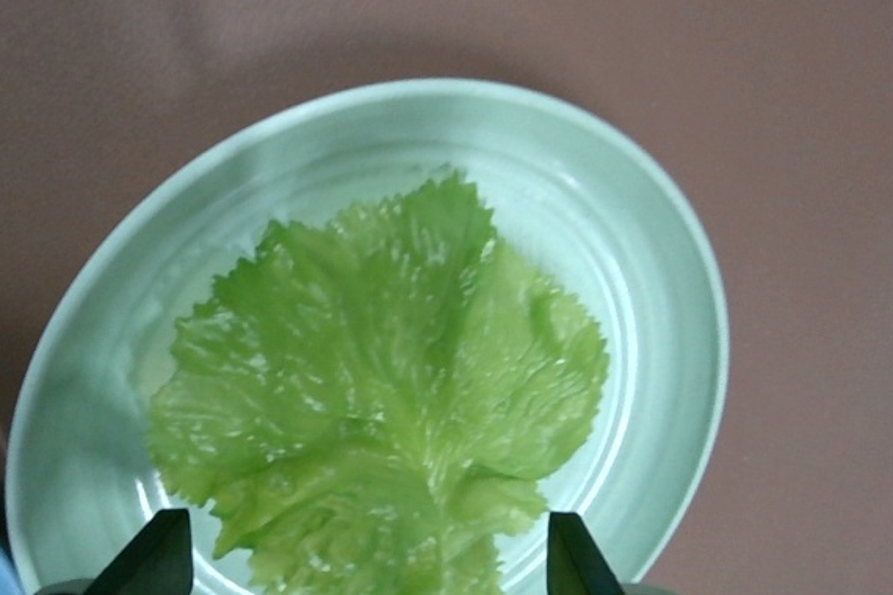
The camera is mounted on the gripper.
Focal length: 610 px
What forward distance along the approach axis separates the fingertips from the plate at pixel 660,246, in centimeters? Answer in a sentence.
The remaining forward travel before the fingers are even with the plate at pixel 660,246 is 1.2 centimeters.
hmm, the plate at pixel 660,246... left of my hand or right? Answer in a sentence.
Relative to the end effector, the plate at pixel 660,246 falls on the right.
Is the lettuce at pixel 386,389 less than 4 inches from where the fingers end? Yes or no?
Yes
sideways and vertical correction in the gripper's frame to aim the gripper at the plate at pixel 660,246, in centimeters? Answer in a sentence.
To center the plate at pixel 660,246 on the tool axis, the gripper moves 8.1 centimeters right and 8.1 centimeters up.
